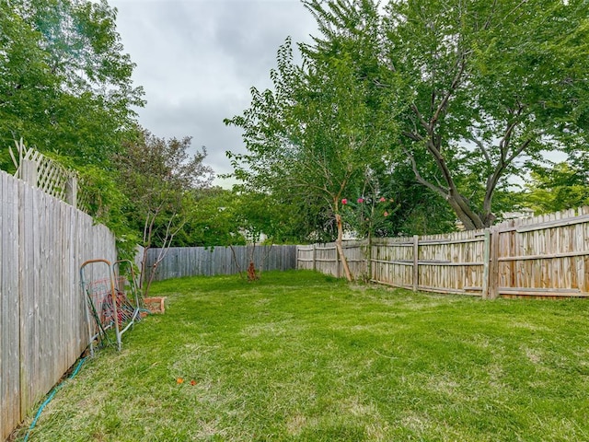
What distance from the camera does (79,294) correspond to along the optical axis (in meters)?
3.11

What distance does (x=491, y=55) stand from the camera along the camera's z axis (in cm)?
646

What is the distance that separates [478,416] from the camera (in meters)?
1.88

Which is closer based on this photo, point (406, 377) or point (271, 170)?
point (406, 377)

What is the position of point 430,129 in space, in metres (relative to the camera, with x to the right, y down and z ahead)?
(3.65, -2.46, 8.61)

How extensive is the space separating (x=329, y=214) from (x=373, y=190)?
1.95 m

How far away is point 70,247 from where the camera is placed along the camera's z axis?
2918 mm

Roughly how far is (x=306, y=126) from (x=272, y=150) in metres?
1.03

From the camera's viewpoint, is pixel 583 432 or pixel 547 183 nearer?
pixel 583 432

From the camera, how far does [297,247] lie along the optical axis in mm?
13555

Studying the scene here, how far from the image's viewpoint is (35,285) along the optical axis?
7.11ft

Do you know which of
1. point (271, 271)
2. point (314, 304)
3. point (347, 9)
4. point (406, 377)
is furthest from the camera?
point (271, 271)

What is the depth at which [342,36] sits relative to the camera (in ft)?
27.8

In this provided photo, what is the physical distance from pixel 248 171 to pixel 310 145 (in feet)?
6.22

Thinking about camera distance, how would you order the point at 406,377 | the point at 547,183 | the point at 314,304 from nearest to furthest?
the point at 406,377 → the point at 314,304 → the point at 547,183

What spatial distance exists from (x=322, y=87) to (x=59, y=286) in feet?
20.6

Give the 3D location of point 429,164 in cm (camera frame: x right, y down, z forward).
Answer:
(404, -169, 959)

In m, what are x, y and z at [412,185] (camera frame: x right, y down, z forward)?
(3.80, -1.14, 10.30)

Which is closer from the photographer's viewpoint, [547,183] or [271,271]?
[547,183]

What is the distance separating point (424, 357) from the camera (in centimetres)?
270

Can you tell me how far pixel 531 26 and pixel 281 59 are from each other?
512cm

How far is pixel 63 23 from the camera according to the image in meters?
7.36

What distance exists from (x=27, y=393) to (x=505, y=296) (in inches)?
229
